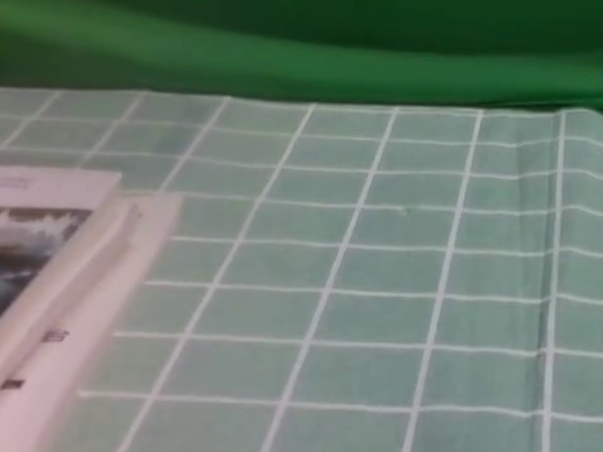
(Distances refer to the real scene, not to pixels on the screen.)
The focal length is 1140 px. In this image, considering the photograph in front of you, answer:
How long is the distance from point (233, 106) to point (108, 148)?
0.07 meters

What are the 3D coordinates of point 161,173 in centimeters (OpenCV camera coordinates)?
(-6.3, -2.4, 55.3)

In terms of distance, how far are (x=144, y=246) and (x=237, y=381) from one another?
0.11m

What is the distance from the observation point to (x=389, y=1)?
0.63 m

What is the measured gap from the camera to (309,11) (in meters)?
0.64

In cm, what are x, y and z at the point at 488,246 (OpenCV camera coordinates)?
(7.7, 0.8, 47.4)

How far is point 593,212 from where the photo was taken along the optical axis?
1.606 feet

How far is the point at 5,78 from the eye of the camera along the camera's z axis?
2.185 ft

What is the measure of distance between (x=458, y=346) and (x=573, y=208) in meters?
0.12

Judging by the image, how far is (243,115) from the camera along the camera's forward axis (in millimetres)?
602

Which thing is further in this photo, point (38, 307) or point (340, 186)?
point (340, 186)

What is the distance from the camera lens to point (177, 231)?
1.647 feet

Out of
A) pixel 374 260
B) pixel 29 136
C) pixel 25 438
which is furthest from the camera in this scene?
pixel 29 136

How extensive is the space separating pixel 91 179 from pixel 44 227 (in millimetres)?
47

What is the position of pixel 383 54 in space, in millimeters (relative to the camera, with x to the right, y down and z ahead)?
(45, -94, 638)

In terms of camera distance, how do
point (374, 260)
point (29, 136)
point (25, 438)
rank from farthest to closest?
point (29, 136) > point (374, 260) > point (25, 438)

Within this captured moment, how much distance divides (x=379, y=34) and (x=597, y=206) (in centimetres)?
19.1

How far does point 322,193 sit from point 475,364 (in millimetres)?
148

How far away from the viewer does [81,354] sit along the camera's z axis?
424 mm

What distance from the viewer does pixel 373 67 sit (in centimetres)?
63.3

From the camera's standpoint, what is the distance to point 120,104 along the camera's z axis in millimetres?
625

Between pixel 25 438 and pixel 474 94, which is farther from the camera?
pixel 474 94
